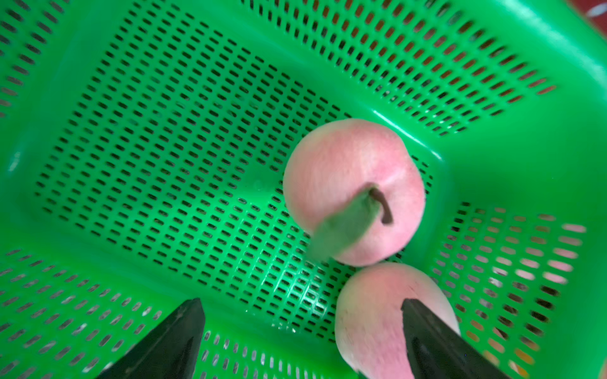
Input: How long would a straight line from the pink-and-cream peach at (x=370, y=328) to the bright green perforated plastic basket at (x=525, y=157) be?
Output: Approximately 147 millimetres
Input: Looking at this photo, what's the depth of the bright green perforated plastic basket at (x=525, y=157)?
Output: Approximately 142 millimetres
Input: How far off is the pink-and-cream peach at (x=370, y=328) from whoever took this picture?
Output: Approximately 121 millimetres
Input: i need the depth for the leafed pink peach at (x=352, y=190)
Output: Approximately 105 millimetres
Input: Find the distance between pixel (x=303, y=325) and the camera.
Output: Approximately 175 millimetres
